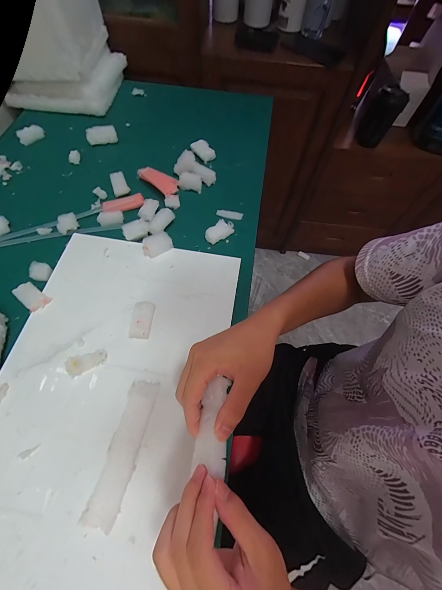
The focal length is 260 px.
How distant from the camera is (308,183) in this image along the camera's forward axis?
1007 mm

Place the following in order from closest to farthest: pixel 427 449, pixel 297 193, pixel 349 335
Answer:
pixel 427 449
pixel 297 193
pixel 349 335

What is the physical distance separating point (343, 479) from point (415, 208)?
3.443ft

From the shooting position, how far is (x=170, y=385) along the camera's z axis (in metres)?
0.347

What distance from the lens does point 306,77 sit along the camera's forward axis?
68.4 cm

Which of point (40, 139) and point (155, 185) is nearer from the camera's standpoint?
point (155, 185)

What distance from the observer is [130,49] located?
0.702 meters

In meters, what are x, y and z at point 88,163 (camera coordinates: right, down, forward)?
(-0.271, -0.269, 0.534)

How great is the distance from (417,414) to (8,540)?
436mm

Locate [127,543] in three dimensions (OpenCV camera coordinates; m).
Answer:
(-0.100, 0.264, 0.277)

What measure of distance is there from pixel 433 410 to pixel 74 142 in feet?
2.398

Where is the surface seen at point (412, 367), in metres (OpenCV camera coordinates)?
(0.181, 0.069, 0.246)

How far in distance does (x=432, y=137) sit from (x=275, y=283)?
2.444 ft

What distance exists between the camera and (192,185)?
518 millimetres

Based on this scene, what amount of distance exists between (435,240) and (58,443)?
18.89 inches

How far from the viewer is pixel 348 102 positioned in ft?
2.705

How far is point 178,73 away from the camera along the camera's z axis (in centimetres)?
73.0

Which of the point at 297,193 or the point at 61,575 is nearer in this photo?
the point at 61,575

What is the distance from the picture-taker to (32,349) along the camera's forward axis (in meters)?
0.365

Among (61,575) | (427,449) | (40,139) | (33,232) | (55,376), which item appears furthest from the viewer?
(40,139)

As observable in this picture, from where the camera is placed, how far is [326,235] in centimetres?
121.0

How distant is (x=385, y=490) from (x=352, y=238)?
1.122 metres

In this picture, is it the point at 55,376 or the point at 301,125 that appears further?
the point at 301,125
